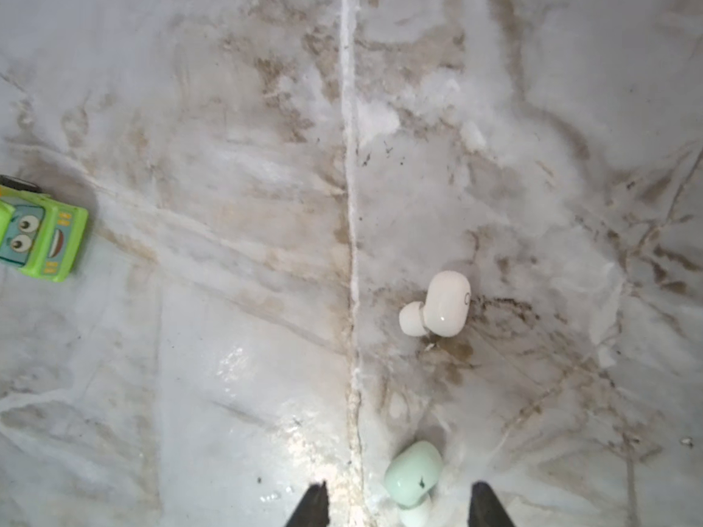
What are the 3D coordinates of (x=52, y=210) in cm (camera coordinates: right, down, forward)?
(-11.3, -1.9, 17.2)

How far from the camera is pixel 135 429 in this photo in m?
0.18

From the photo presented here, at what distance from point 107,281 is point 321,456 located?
11.2 cm

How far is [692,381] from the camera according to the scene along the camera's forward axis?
12.6 centimetres

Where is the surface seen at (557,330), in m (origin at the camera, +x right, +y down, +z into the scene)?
(0.074, 0.023, 0.138)

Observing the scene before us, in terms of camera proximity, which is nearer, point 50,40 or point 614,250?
point 614,250

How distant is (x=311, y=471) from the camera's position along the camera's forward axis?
15.7cm

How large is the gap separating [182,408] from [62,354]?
5.8cm

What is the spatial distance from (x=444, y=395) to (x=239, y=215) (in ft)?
0.34

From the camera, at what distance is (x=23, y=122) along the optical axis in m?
0.20

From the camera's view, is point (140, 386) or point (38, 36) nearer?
point (140, 386)

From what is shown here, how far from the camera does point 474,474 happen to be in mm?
142

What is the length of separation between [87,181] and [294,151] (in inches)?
3.63

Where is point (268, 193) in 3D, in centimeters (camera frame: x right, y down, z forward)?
(-3.2, -2.6, 16.9)

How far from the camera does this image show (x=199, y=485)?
0.17 meters

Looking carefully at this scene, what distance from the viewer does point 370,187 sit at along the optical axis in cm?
15.8

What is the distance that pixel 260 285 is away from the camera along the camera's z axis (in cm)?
16.7

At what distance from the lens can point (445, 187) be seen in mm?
151

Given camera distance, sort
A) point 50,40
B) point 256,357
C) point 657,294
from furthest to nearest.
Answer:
point 50,40, point 256,357, point 657,294

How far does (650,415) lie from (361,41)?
0.17 meters

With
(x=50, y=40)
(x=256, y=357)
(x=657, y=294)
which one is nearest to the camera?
(x=657, y=294)

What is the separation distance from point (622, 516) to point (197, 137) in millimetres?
209

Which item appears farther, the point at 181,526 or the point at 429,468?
the point at 181,526
